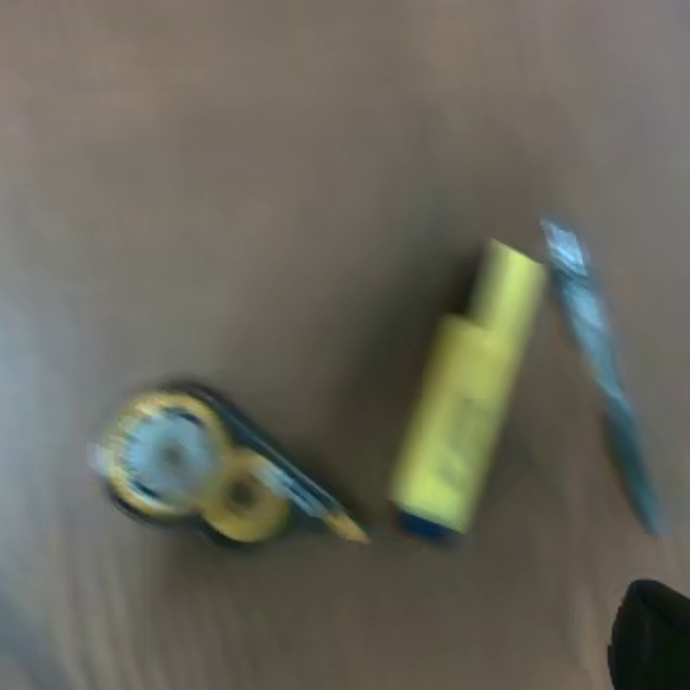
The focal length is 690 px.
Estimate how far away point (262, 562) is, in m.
0.245
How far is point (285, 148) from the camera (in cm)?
25.1
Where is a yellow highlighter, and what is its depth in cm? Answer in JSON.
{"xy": [482, 338], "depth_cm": 26.2}
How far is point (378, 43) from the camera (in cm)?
26.4
